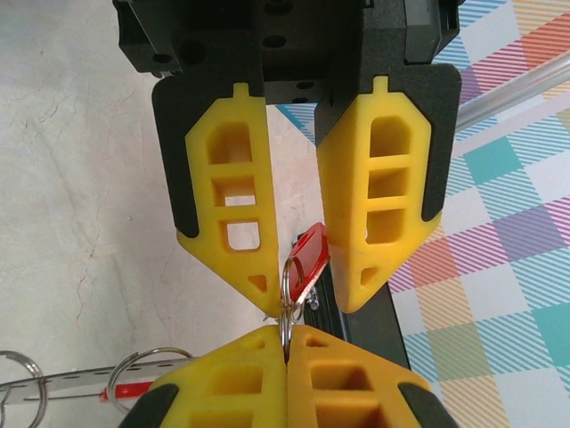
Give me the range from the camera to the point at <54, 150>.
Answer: about 0.294 meters
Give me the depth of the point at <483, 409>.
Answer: about 0.558 meters
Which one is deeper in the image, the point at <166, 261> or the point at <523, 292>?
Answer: the point at <523, 292>
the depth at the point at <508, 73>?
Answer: about 0.713 meters
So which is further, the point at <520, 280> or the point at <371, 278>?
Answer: the point at <520, 280>
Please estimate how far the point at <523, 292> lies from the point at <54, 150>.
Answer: about 0.701 meters
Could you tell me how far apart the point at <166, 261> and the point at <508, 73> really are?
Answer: about 0.765 meters
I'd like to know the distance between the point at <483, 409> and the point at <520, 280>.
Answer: about 0.224 meters
